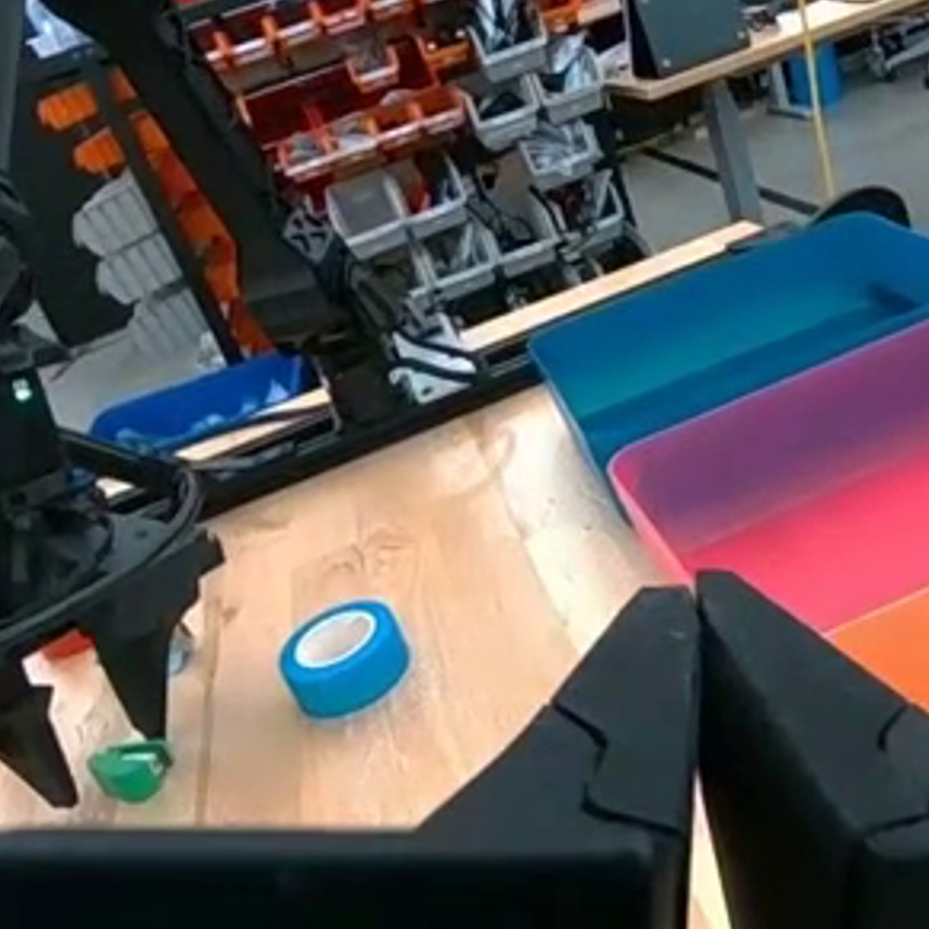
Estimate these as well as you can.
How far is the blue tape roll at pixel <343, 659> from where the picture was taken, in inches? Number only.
20.0
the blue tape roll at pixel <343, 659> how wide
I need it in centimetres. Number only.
6.0
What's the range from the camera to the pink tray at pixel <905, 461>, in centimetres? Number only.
55.6
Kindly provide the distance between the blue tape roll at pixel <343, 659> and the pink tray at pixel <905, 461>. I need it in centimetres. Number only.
31.2
